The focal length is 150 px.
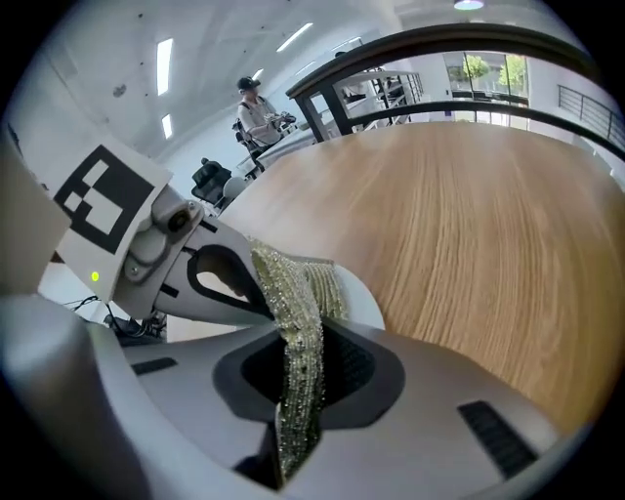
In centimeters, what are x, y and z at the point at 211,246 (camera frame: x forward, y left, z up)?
(11.7, 9.0, -0.1)

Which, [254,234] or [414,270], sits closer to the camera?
[414,270]

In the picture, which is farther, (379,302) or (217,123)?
(217,123)

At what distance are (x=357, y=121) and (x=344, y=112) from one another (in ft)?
0.209

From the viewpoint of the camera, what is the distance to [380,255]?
13.7 cm

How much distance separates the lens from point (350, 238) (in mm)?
168

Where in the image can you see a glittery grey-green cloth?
(293, 283)

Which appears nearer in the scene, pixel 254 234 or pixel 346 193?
pixel 346 193

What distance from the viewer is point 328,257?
0.165m

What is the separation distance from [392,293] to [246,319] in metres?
0.124

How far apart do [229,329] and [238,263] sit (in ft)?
0.368

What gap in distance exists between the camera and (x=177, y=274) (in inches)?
3.38

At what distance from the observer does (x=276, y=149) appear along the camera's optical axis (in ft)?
4.095

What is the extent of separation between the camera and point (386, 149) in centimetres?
25.3

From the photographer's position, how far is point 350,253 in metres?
0.156

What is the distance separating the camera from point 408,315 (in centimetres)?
9.5

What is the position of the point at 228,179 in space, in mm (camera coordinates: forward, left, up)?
(1602, 1058, 830)

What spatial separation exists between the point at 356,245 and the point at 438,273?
8.4 centimetres
